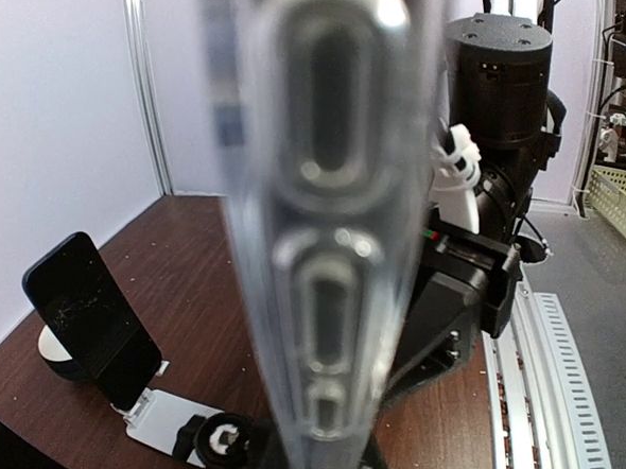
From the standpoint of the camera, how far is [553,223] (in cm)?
60.3

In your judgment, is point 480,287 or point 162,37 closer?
point 480,287

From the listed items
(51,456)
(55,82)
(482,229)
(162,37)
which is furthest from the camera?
(162,37)

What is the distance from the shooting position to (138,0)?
0.67 m

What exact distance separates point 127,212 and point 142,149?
0.17 m

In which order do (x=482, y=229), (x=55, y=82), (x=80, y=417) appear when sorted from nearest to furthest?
(x=482, y=229), (x=80, y=417), (x=55, y=82)

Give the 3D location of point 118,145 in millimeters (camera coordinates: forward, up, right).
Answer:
(729, 208, -453)

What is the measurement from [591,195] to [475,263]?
0.74 m

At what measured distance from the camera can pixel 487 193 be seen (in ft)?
0.57

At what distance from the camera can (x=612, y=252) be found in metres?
0.50

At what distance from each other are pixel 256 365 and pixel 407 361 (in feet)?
0.96

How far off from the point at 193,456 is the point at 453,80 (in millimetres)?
364

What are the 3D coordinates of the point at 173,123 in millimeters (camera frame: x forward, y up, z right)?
(828, 281, -353)

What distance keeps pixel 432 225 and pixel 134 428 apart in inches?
13.74

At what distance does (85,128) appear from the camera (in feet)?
2.05

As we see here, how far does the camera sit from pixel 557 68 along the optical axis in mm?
544

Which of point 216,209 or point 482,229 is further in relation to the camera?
point 216,209

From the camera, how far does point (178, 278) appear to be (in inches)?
21.48

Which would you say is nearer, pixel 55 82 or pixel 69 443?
pixel 69 443

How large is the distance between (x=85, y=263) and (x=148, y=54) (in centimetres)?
72.8

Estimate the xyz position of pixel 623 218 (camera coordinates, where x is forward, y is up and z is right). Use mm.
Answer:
(522, 37, 616)

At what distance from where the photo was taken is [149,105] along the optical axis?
2.613 feet

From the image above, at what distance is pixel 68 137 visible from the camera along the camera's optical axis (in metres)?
0.58
